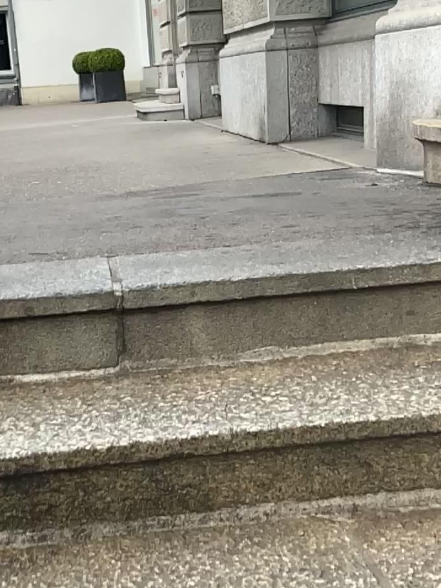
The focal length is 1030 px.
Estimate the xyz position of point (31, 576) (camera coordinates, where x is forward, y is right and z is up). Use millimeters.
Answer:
(1509, -280, -418)

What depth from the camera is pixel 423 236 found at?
84.3 inches

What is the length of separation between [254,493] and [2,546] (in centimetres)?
41

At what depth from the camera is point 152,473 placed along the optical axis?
65.4 inches

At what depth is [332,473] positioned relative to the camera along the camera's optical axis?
1683mm

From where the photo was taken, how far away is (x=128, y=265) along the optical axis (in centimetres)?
203

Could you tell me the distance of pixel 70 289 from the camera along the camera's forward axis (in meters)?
1.90

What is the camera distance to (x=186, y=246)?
2212 millimetres

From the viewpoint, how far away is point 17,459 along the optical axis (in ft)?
5.29

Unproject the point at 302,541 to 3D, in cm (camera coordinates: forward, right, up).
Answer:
(159, 13, -38)

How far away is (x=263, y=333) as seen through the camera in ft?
6.50

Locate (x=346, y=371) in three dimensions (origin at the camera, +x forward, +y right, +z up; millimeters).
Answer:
(1875, 227, -141)

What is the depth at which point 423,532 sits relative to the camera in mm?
1610
